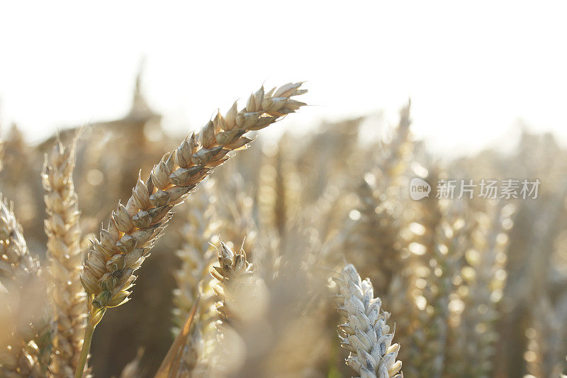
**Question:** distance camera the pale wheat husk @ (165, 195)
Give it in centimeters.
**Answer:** 19.1 cm, roughly.

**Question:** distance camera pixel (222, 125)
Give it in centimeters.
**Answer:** 19.2 cm, roughly.

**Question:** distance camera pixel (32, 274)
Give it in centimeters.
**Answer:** 21.5 cm, roughly.

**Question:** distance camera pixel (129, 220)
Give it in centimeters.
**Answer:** 19.3 cm, roughly.

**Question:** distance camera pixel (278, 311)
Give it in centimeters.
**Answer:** 16.7 cm, roughly.

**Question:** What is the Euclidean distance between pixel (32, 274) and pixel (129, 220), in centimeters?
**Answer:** approx 4.8 cm

